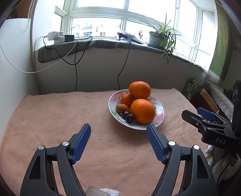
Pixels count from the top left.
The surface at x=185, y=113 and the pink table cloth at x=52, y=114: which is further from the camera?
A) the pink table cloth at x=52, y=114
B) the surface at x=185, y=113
A
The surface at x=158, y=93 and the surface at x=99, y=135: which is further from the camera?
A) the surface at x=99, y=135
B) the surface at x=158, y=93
B
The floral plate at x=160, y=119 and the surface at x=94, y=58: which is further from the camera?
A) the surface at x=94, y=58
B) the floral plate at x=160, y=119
A
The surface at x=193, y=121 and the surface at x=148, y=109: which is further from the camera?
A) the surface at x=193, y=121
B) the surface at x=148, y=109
B
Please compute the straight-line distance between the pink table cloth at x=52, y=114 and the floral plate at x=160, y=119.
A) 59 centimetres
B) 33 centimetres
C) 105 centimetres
B
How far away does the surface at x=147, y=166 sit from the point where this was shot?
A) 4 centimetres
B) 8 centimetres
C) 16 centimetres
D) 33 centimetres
C
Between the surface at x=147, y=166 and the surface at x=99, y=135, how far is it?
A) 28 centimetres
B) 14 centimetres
B
